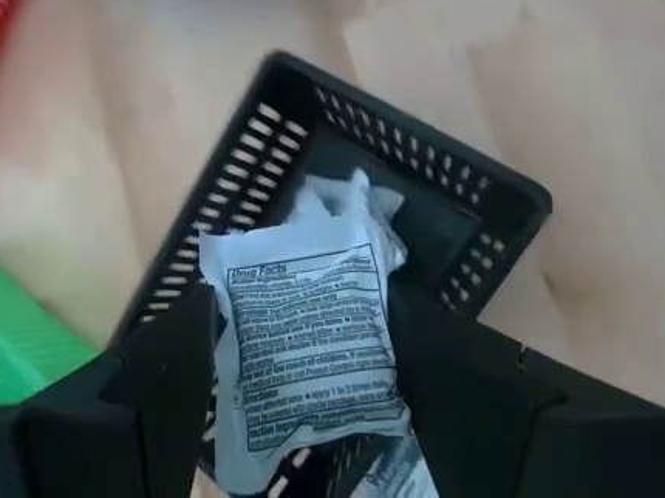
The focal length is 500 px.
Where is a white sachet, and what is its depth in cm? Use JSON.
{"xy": [305, 361], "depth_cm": 10.4}
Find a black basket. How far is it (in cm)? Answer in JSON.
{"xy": [311, 127], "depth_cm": 23.0}
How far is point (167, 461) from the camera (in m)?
0.070
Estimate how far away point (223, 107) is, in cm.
25.6
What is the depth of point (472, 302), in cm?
16.2
